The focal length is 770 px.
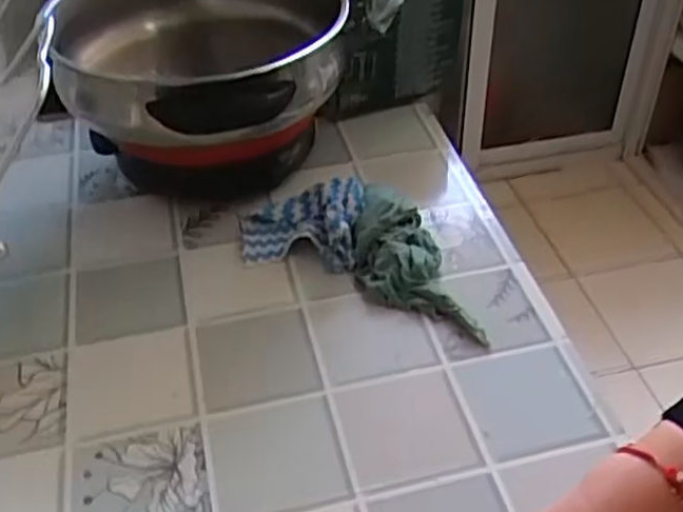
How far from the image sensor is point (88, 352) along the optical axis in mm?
653

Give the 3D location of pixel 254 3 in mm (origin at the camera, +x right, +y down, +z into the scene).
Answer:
(-102, -296, 902)

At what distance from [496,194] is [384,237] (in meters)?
1.636

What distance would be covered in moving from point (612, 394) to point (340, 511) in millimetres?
1297

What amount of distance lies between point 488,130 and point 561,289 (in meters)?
0.580

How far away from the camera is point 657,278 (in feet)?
6.288

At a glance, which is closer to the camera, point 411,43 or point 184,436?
point 184,436

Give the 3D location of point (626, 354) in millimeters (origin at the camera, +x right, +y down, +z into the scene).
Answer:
(656, 227, 1737)

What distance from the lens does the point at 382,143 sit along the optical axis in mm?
918

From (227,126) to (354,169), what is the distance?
24.0 cm

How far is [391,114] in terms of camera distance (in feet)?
3.136

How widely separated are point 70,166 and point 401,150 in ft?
1.223

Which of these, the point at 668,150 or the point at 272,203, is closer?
the point at 272,203

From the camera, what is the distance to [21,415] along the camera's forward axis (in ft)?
2.011

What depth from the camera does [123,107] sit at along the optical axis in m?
0.665

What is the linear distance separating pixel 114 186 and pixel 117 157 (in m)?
0.052

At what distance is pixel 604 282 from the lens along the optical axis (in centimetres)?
190.0

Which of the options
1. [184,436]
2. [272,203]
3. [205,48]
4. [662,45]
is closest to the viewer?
[184,436]

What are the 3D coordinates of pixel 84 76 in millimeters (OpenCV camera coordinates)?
(-225, -158, 681)

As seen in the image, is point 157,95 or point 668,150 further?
point 668,150

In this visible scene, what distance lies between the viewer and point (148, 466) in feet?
1.868

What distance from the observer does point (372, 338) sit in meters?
0.659

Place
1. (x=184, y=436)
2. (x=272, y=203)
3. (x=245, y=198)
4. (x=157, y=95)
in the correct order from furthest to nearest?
(x=245, y=198), (x=272, y=203), (x=157, y=95), (x=184, y=436)
